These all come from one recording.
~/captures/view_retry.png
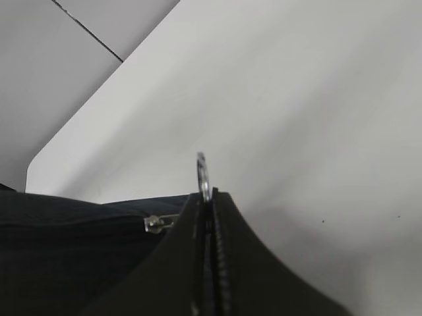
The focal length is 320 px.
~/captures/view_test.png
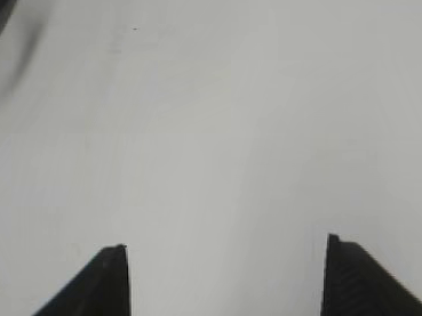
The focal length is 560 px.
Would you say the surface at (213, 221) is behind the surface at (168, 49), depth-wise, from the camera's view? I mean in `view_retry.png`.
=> Nope
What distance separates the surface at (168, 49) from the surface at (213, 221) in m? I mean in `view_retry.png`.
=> 0.59 m
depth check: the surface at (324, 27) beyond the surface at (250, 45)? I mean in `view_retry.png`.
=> Nope
